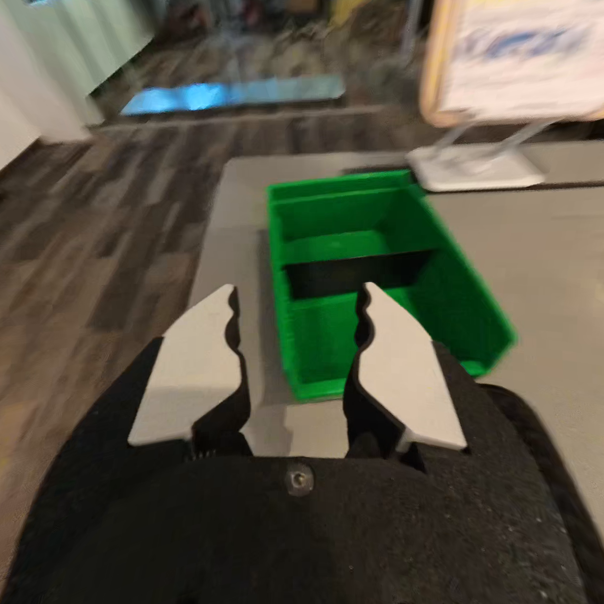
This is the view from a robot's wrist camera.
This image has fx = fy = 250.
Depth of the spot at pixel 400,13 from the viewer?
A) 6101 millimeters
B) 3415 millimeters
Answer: B
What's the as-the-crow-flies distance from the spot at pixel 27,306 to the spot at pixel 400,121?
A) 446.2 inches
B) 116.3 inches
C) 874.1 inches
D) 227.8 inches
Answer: B
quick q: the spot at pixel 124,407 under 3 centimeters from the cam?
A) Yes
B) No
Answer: B
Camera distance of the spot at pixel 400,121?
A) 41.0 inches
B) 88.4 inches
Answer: B
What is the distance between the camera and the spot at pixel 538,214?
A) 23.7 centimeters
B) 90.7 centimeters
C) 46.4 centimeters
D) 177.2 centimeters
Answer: C
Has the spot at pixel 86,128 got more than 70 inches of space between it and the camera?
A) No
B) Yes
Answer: B
